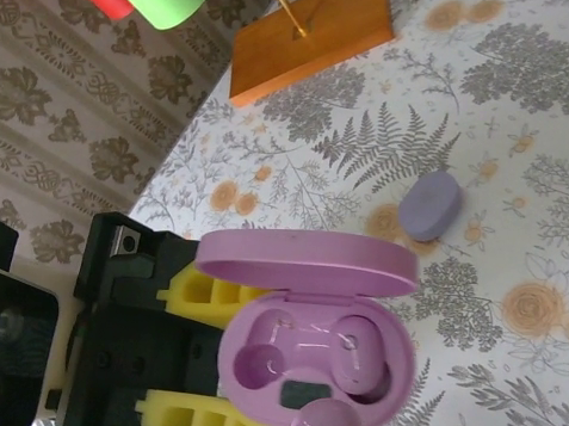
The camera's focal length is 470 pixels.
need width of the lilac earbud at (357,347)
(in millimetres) 14 mm
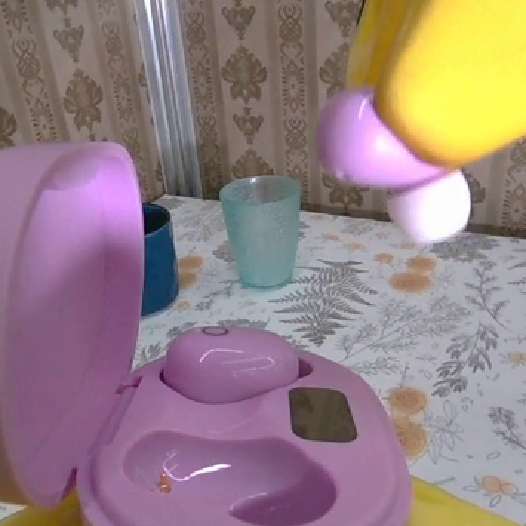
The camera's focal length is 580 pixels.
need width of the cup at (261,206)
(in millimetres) 69 mm
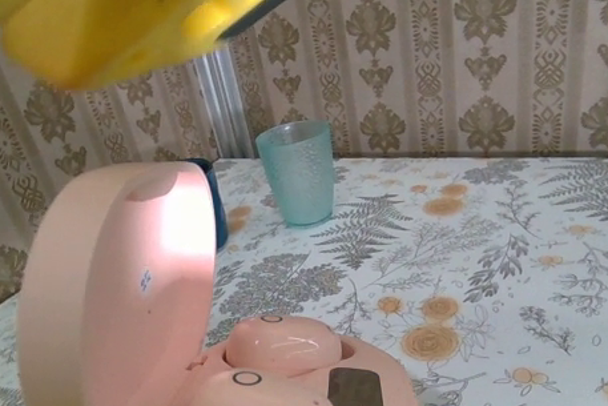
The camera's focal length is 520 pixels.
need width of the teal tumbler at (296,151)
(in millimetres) 69 mm
